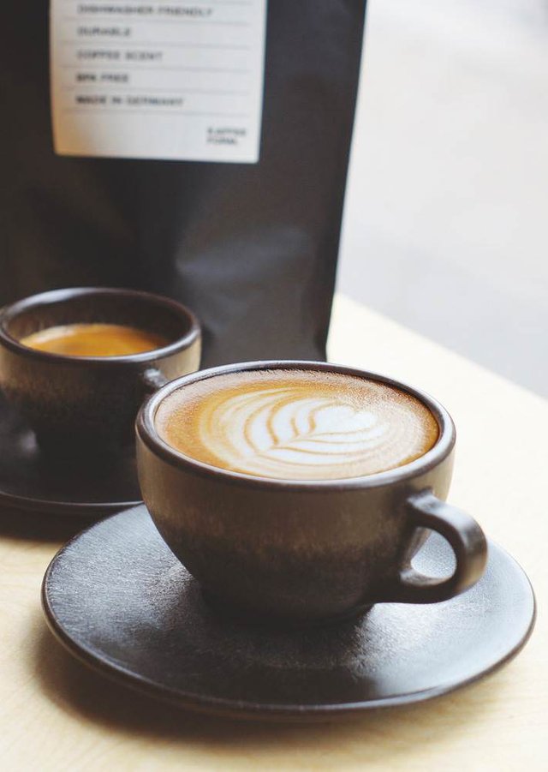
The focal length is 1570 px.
Q1. The dark ceramic cup at (x=308, y=523) — how wide is it in reality?
Options: 9.9 centimeters | 17.3 centimeters | 30.0 centimeters
A1. 9.9 centimeters

Q2. Length of the black saucer at (x=262, y=663)?
Options: 3.8 centimeters | 5.9 centimeters | 9.1 centimeters | 14.0 centimeters
A2. 14.0 centimeters

Q3. Measure the cup rim at (x=284, y=483) for me, longest side.
Options: 27.5 centimeters | 5.4 centimeters | 9.3 centimeters | 16.0 centimeters
A3. 9.3 centimeters

